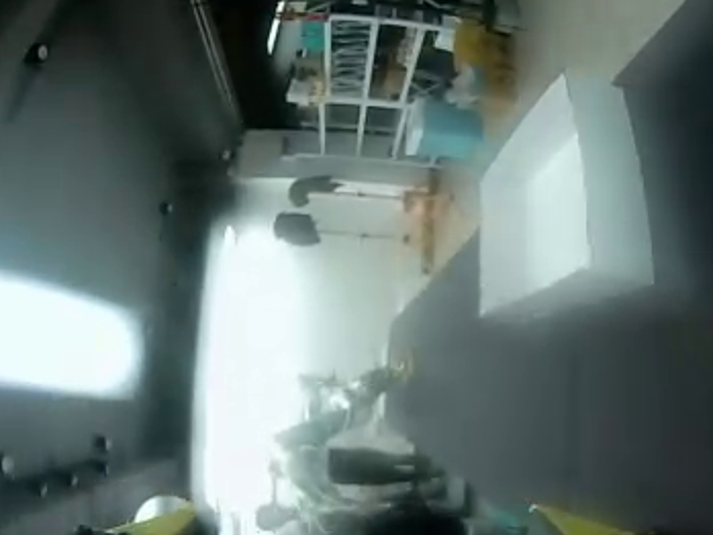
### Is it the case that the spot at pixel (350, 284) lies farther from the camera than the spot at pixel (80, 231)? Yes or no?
yes

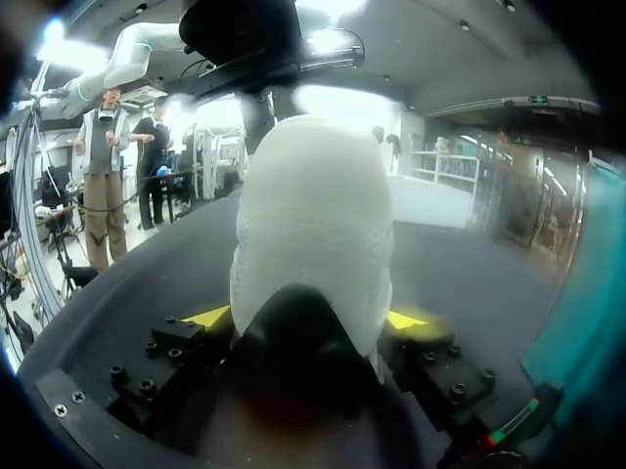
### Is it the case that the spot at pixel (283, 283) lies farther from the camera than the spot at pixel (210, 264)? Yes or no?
no

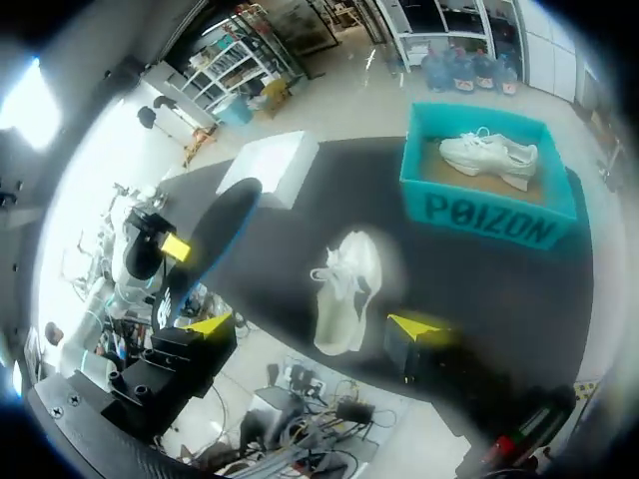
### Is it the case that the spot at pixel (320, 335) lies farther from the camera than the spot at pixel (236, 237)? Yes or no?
yes

